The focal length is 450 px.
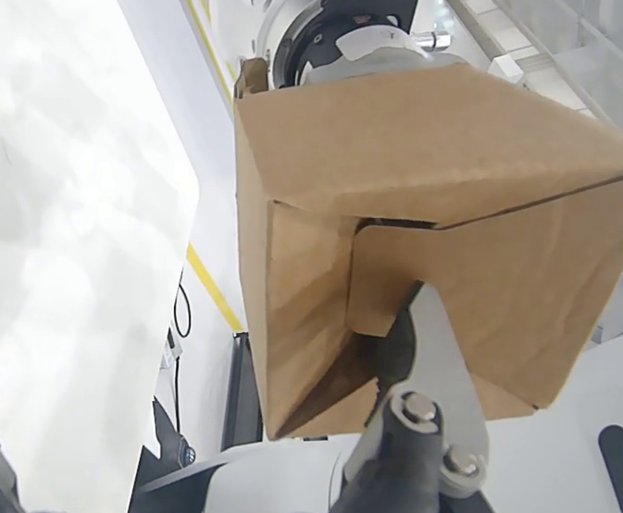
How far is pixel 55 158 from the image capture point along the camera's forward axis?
362mm

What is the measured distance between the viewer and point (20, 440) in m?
0.270

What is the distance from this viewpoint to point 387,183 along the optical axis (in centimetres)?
9.9

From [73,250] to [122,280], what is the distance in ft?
0.283

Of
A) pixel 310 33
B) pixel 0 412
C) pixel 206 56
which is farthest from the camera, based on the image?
pixel 206 56

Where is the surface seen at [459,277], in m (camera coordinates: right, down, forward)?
(0.035, 0.005, 0.123)

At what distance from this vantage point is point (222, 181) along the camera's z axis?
2.711m

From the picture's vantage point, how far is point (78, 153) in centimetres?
39.9

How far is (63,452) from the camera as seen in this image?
1.023 ft

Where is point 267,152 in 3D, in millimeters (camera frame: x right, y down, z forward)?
(-10, -25, 109)

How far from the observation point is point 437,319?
0.390 feet

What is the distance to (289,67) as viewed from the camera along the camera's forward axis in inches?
9.26

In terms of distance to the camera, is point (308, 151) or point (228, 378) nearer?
point (308, 151)

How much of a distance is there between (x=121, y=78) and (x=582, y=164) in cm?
53.8

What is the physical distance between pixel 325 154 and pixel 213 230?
7.674 ft

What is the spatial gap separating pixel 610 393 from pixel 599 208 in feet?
1.196

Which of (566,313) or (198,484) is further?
(198,484)

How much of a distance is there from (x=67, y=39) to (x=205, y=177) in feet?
6.696

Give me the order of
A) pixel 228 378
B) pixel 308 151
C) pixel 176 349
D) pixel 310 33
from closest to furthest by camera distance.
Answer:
pixel 308 151, pixel 310 33, pixel 176 349, pixel 228 378

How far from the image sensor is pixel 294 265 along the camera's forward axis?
105 millimetres

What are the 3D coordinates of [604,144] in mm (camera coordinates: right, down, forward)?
(61, -24, 112)

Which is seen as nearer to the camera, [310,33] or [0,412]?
[310,33]

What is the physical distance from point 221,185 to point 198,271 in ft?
2.471
